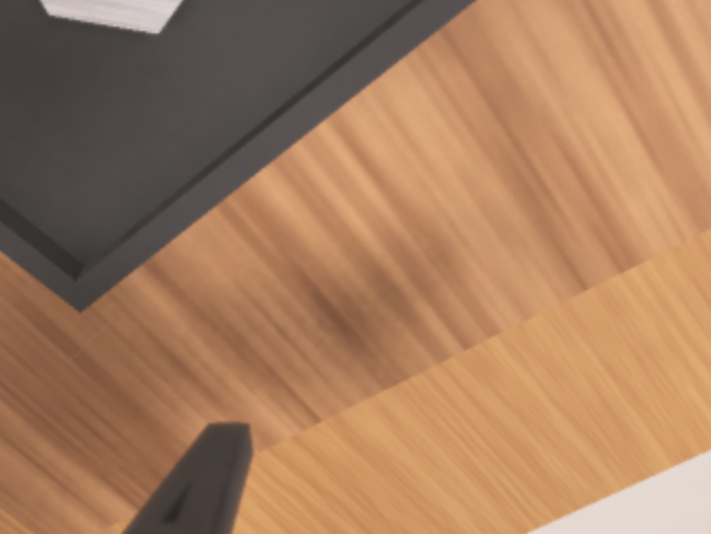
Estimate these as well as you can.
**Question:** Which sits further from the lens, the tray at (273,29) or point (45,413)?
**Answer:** point (45,413)

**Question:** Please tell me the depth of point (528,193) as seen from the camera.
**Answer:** 250 mm

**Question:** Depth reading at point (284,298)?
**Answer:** 274 mm

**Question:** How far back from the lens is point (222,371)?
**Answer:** 290 mm

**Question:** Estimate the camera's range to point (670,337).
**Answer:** 273 mm

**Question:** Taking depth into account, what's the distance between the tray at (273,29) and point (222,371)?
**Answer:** 109 mm

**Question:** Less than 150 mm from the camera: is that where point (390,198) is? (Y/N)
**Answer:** N

